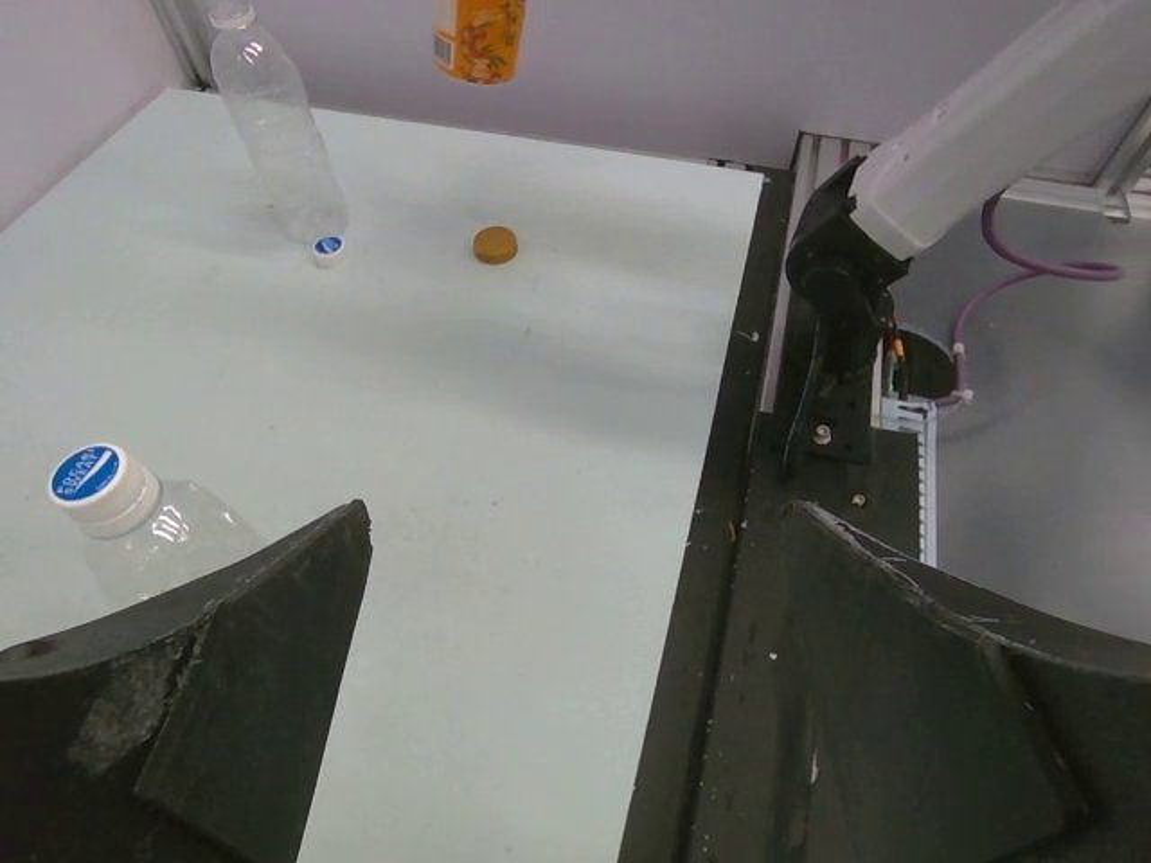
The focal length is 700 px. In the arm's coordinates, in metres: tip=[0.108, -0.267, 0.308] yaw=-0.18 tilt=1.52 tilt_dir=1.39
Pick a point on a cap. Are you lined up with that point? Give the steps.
Cap: pixel (101, 486)
Going straight down, the gripper lands at: (592, 789)
Error right in the picture ≈ -0.180 m
Error up in the picture ≈ 0.066 m
Picture right, in the arm's axes = (cos(yaw), sin(yaw)) = (cos(-0.18), sin(-0.18)) = (0.984, -0.179)
Picture up, in the arm's axes = (-sin(yaw), cos(yaw)) = (0.179, 0.984)
Move = error right * picture right + error up * picture up = -0.180 * (0.984, -0.179) + 0.066 * (0.179, 0.984) = (-0.165, 0.097) m
New position = tip + move = (0.108, -0.267) + (-0.165, 0.097) = (-0.057, -0.170) m
Distance to move = sqrt((-0.165)^2 + 0.097^2) = 0.191 m
Lined up (within 0.02 m)? 0.191 >= 0.02, so no
